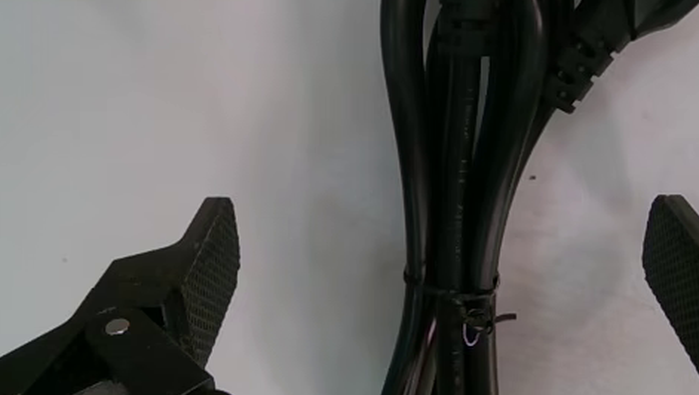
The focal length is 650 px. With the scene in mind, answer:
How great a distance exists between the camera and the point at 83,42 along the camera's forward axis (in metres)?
0.200

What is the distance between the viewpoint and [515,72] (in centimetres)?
13.4

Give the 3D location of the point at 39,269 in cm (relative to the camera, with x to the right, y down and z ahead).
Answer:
(-10.5, 2.4, 23.1)

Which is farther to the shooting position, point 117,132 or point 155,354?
point 117,132

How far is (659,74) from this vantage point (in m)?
0.153

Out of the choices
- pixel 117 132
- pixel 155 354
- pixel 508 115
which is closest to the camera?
pixel 155 354

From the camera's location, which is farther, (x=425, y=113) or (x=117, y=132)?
(x=117, y=132)

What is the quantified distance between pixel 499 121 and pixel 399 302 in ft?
0.241

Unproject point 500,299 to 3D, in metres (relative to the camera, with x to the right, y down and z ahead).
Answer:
(0.043, 0.029, 0.181)

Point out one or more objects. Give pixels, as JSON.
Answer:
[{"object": "thick black power cable", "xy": [459, 184]}]

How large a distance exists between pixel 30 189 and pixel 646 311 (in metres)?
0.196

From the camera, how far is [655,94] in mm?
154

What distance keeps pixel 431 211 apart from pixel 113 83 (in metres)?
0.111

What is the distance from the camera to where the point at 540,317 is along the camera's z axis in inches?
7.04

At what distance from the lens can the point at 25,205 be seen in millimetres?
225

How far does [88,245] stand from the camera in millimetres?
221

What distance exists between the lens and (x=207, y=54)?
189mm

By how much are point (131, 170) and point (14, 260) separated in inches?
2.42
